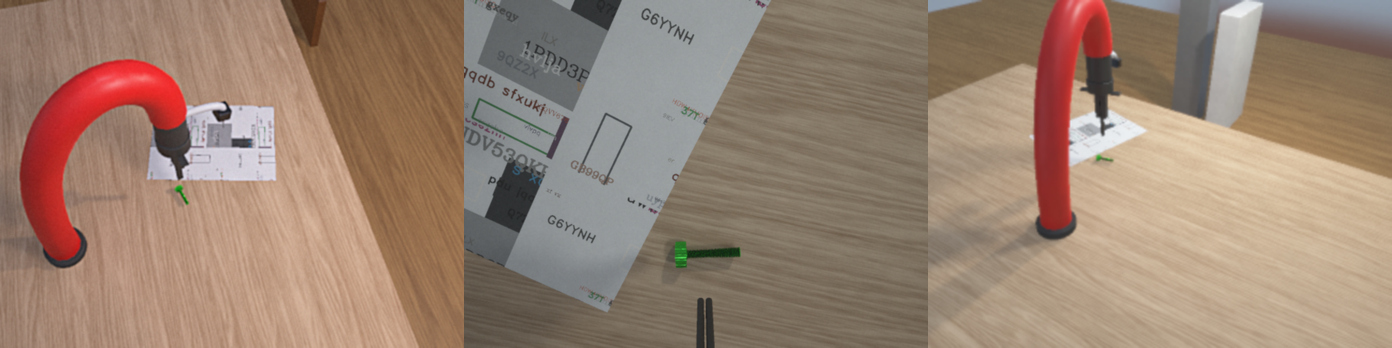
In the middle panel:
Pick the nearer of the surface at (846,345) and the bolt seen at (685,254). The bolt seen at (685,254).
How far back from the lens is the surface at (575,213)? Around 24.3 cm.
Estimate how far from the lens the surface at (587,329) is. Around 26.4 cm.
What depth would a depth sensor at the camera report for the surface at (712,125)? Around 23.2 cm.
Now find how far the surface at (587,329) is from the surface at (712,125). Around 19.2 cm.
